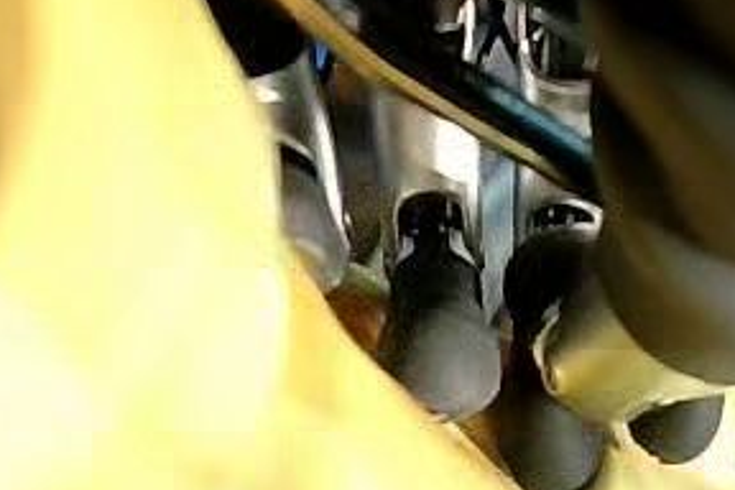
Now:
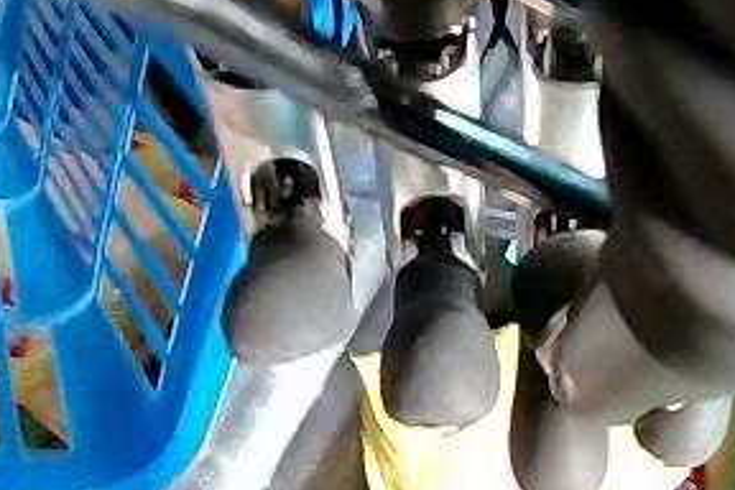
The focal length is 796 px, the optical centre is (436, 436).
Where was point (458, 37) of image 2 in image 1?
on the gripper
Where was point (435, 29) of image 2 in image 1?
on the gripper
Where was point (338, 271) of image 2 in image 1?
moved
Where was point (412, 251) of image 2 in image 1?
on the gripper
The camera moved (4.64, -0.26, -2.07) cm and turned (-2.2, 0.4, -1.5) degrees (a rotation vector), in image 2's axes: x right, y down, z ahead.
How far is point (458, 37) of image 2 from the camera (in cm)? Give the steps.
Same point in image 1: it moves with the camera, so can't triangulate
Depth ≈ 10.7 cm
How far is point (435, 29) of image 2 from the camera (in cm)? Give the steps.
Same point in image 1: it moves with the camera, so can't triangulate
Depth ≈ 10.4 cm
